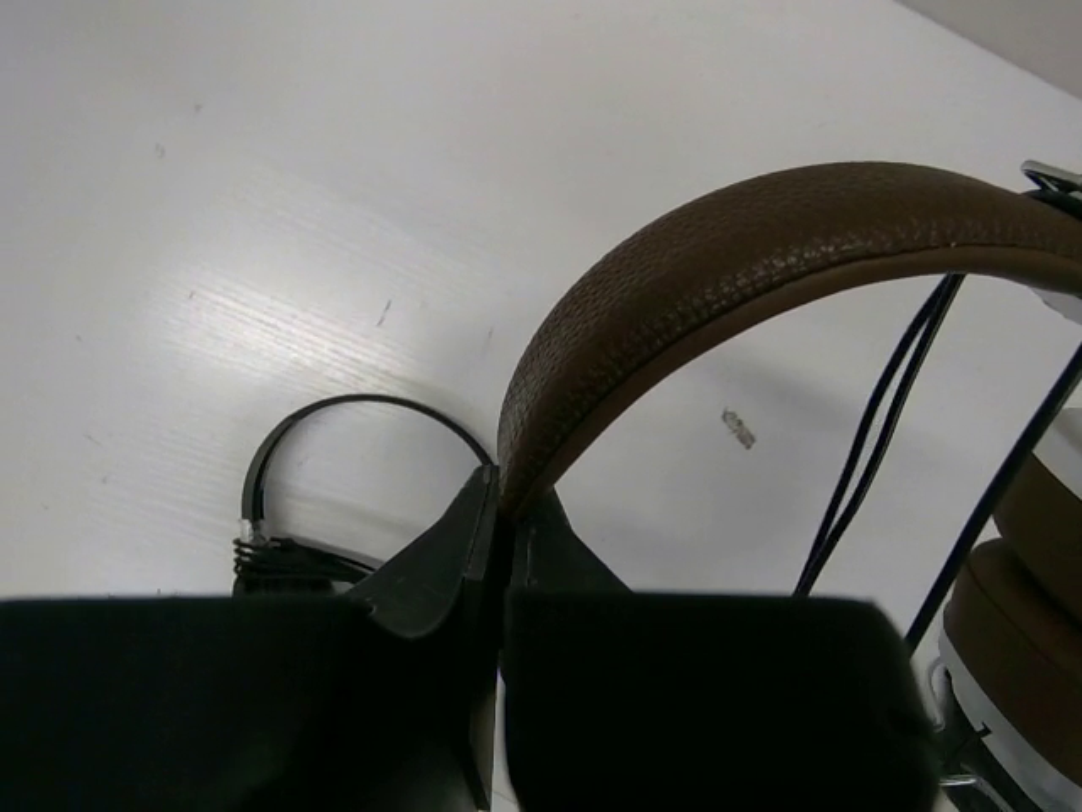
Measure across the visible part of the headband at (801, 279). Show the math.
Actual size ≈ 8.4 cm
Edge pixels: (506, 395), (1016, 195)
Size in the image = √((1016 - 506)² + (395 - 195)²) = 548 px
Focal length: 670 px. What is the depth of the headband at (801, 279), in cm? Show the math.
Distance = focal length · actual size / size in the image = 670 · 8.4 / 548 = 10.3 cm
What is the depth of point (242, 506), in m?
0.356
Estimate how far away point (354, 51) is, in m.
0.388
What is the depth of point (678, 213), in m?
0.111
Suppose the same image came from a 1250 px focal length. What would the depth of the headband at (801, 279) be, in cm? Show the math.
Distance = focal length · actual size / size in the image = 1250 · 8.4 / 548 = 19.2 cm
